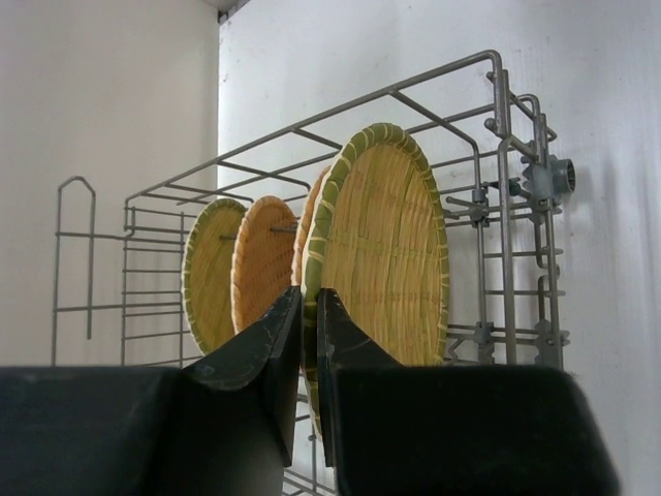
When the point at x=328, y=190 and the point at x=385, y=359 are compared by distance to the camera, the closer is the point at x=385, y=359.
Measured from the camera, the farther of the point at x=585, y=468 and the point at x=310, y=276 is the point at x=310, y=276.
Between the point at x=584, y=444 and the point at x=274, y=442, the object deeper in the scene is the point at x=274, y=442.
